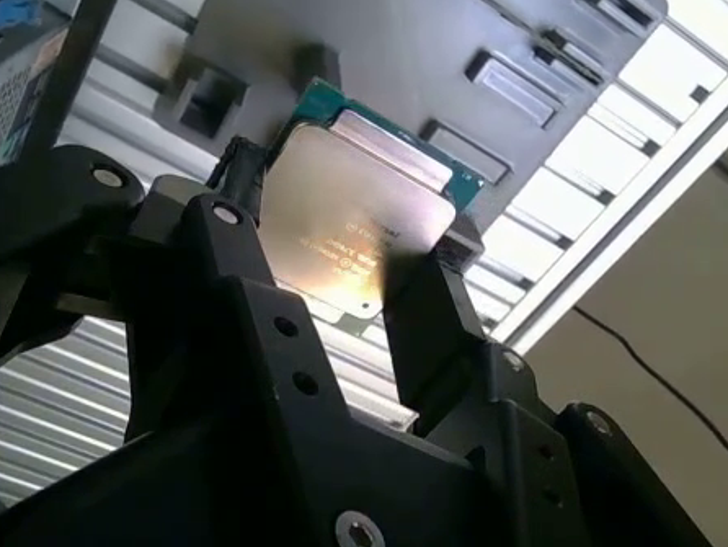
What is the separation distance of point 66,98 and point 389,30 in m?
0.183

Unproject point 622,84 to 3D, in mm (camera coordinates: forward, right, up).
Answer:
(386, 152, 112)

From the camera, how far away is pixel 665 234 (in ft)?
4.612

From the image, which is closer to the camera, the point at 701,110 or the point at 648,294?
the point at 701,110

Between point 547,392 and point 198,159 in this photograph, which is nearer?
point 198,159

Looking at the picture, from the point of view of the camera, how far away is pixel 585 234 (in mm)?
443

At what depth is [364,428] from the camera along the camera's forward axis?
0.085 meters

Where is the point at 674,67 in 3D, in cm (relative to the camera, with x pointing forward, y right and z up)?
(38.3, 18.1, 12.0)

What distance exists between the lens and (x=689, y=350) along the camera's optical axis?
1597 mm

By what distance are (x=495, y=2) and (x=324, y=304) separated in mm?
262

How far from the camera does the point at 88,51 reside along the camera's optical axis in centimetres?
33.1

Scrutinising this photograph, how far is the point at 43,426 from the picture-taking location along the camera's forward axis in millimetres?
504

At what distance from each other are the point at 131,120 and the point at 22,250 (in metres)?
0.318

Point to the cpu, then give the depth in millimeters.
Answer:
(359, 224), 141 millimeters

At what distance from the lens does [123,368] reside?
0.479 metres

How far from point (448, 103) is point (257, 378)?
32.6 centimetres

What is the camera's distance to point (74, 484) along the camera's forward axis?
0.062 metres

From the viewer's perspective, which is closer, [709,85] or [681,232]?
[709,85]
